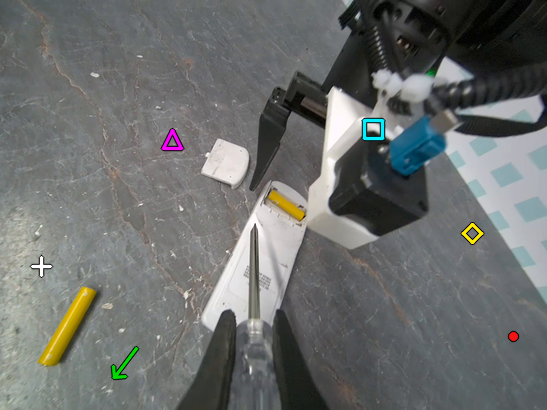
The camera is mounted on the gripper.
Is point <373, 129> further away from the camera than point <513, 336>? No
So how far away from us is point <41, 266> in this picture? 6.0 in
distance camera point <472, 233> 14.8 in
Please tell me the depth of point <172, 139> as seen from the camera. 9.3 in
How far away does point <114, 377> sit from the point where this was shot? 5.8 in
